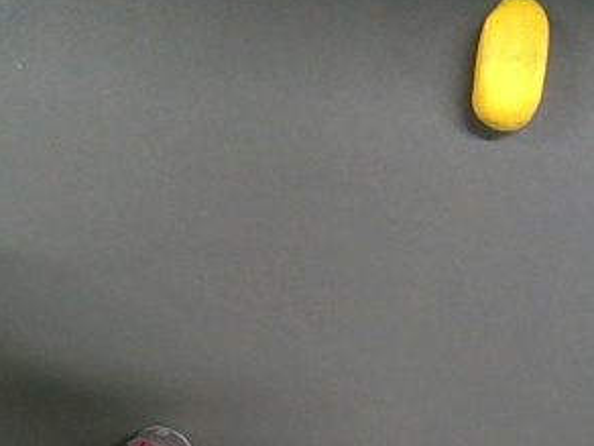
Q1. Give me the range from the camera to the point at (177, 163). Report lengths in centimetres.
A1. Approximately 57.9 centimetres.

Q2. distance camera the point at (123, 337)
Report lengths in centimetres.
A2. Approximately 58.8 centimetres.

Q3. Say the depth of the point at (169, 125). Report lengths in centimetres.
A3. Approximately 57.9 centimetres.

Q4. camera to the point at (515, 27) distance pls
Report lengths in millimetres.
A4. Approximately 511 millimetres.

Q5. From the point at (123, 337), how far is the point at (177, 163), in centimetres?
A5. Approximately 13.4 centimetres.

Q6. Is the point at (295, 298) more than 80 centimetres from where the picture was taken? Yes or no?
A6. No.

